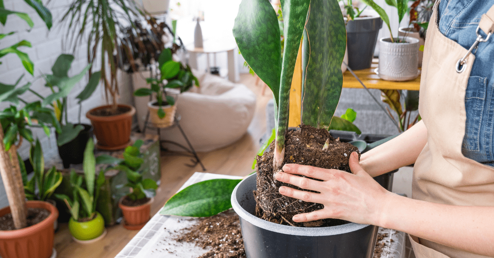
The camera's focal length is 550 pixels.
4m — is the green ceramic pot located at (x=87, y=228) closer than that to the camera?
Answer:
Yes
7m — is the plant stand located at (x=185, y=149) closer than that to the camera?
Answer:
Yes
0.5m — is pixel (x=485, y=40) closer than that to the camera?
Answer:
No
